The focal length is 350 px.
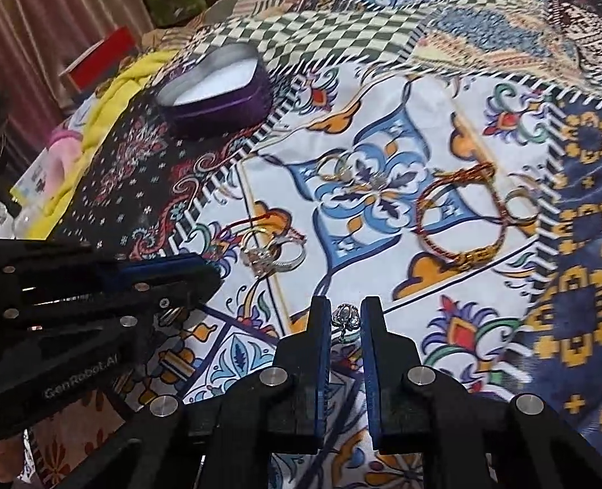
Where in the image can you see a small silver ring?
[345,316]

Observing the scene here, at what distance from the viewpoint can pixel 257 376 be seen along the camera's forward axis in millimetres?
79

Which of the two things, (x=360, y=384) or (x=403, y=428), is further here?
(x=360, y=384)

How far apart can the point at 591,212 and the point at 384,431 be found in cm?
16.5

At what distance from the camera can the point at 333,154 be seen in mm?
218

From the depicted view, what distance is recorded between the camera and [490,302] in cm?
14.3

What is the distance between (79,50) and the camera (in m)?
1.30

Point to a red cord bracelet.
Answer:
(456, 216)

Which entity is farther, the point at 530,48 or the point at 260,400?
the point at 530,48

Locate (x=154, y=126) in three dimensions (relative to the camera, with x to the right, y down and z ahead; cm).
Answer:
(-14.5, -11.1, 30.8)

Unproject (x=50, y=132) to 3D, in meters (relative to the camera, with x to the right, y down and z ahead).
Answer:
(-1.235, -0.506, 1.323)

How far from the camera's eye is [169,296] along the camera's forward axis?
0.15 meters

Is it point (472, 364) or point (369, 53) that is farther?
point (369, 53)

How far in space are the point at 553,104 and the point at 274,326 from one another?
216mm

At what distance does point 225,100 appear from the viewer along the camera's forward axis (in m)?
0.24

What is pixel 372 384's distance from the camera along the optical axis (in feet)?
0.26

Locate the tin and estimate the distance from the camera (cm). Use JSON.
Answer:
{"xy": [214, 99], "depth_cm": 23.5}

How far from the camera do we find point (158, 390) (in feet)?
0.48

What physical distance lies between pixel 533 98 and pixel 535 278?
0.12m

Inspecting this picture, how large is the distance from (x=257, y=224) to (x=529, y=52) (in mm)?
281
